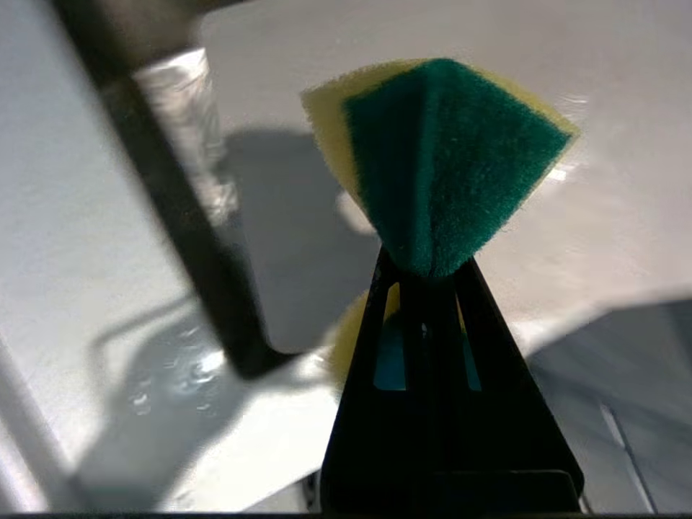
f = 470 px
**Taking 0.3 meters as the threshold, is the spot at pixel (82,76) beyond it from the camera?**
yes

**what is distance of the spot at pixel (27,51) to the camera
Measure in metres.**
0.439 meters

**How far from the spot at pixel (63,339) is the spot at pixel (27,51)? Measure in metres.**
0.258 meters

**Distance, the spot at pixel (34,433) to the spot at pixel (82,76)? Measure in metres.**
0.314 meters

